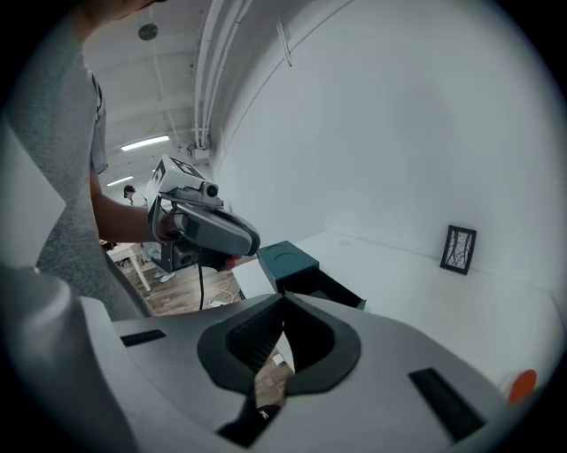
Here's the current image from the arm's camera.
Prompt: Tell me the distance from the camera to the surface at (286, 264). Roughly is fine.
Response: approximately 42 centimeters

Prompt: What's the range from the camera to the surface at (242, 317)? Roughly is fine.
Response: approximately 7 centimeters

Prompt: Does the surface at (252, 294) fall at a range of less than 80 centimeters from the camera? Write 1 for yes and 0 for no.
Response: 1

